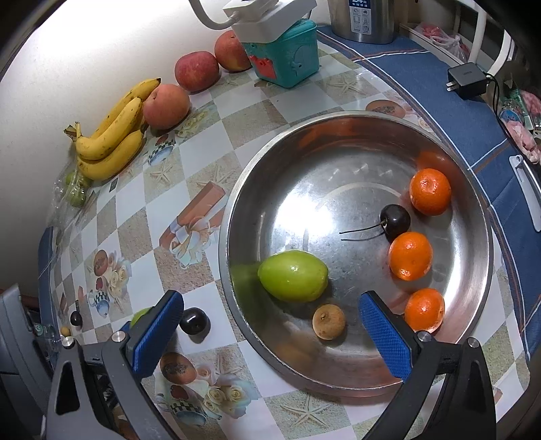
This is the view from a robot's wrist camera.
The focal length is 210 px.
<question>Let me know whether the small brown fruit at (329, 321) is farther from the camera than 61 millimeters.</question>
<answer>yep</answer>
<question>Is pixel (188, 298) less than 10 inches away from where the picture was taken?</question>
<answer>yep</answer>
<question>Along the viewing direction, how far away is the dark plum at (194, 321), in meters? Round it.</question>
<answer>0.16 meters</answer>
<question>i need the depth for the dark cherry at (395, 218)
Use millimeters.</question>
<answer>138 millimeters</answer>
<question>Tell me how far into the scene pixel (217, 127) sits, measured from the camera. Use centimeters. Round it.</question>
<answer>23 centimeters</answer>
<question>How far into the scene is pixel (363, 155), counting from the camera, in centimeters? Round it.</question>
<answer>17 centimeters</answer>
